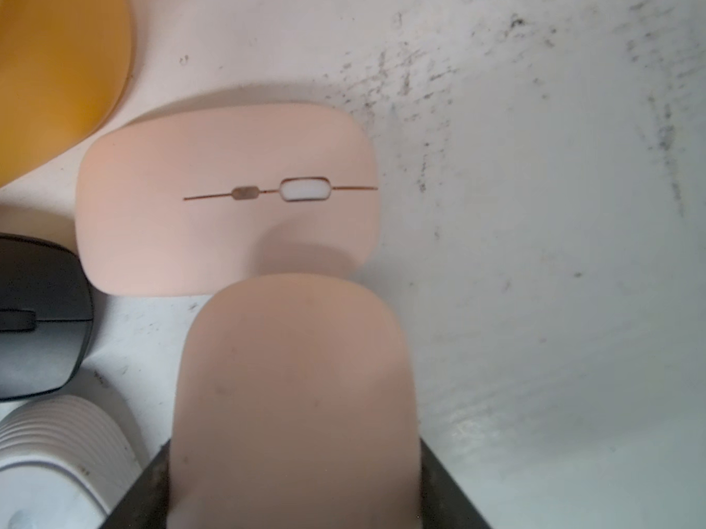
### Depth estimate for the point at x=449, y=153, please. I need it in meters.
I'd estimate 0.129 meters.

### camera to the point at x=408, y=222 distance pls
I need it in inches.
It's 5.1 inches away.

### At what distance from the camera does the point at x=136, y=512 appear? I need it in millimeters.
Roughly 65 millimeters.

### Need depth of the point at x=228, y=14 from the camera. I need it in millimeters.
The point at x=228, y=14 sits about 127 millimeters away.

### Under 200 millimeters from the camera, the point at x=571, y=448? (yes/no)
Yes

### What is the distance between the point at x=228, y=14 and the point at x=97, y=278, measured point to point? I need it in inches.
I get 4.1 inches.

